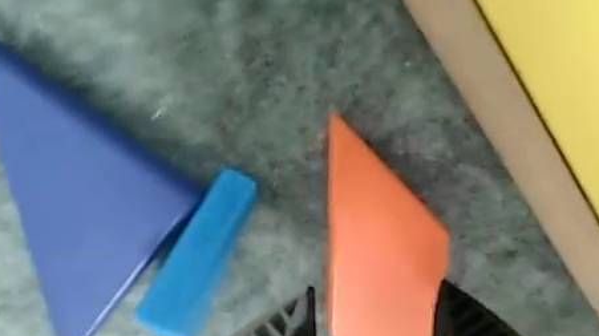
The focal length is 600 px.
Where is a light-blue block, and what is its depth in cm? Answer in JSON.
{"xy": [197, 255], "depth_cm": 11.9}
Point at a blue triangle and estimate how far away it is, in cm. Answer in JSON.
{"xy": [72, 190], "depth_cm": 11.7}
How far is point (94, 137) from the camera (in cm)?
11.4
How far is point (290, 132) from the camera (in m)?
0.124
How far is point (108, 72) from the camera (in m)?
0.118
